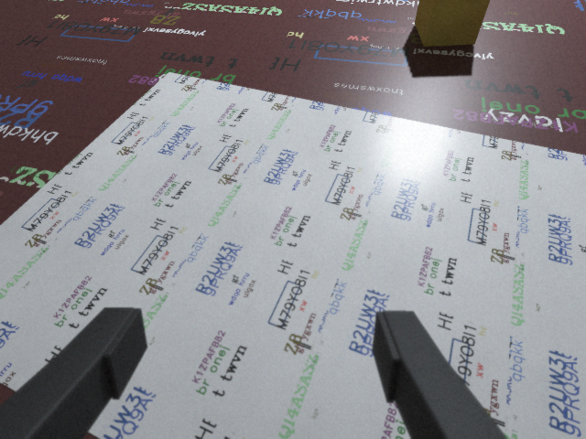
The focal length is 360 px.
Compare the surface at 255,239 with the block at 450,21: which one is closer to the camera? surface at 255,239
How far away from the viewer does the surface at 456,234 sit, in metres? Number only. 0.172
Camera-to-surface at 527,273 range, in metres? Number only. 0.158
From where this photo was taken, how far away is the surface at 484,130, in metres? Number only. 0.217
How far from the camera would you say the surface at 395,247 is, in metres? Number only. 0.169
Measure the block at 450,21 to the surface at 255,239, straight line. Answer in metres. Number only. 0.219
